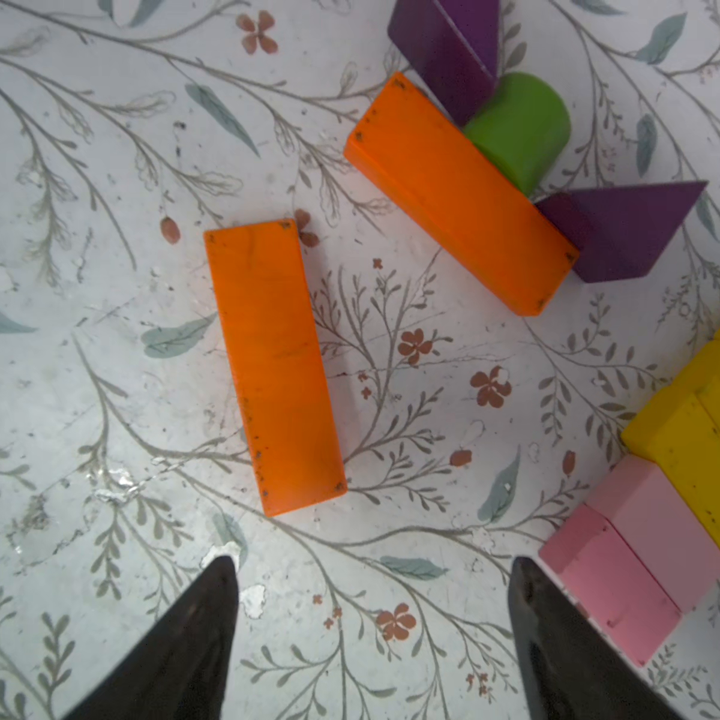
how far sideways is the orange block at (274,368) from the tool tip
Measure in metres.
0.03m left
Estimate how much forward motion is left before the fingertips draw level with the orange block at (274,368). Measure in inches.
2in
